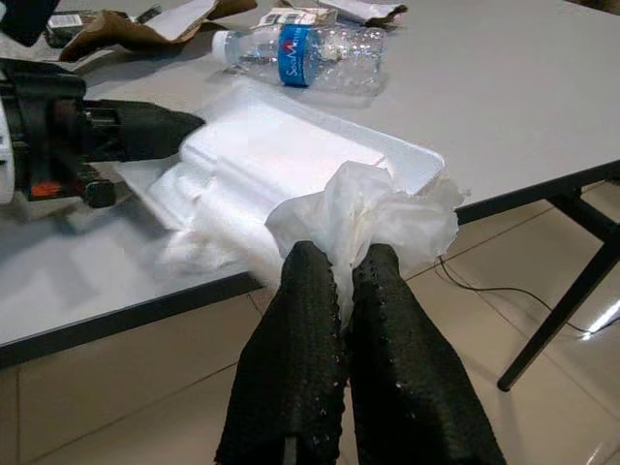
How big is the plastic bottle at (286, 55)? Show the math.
Actual size ≈ 15.3 cm
Endpoints: (213, 52), (380, 61)
Apparent size = √((380 - 213)² + (61 - 52)²) = 167 px
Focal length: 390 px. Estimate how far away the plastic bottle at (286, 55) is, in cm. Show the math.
Distance = focal length · actual size / apparent size = 390 · 15.3 / 167 = 35.7 cm
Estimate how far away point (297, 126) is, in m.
0.238
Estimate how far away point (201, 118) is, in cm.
25.1
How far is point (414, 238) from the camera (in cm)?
9.2
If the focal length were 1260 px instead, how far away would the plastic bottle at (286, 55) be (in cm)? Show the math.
Distance = focal length · actual size / apparent size = 1260 · 15.3 / 167 = 115.4 cm
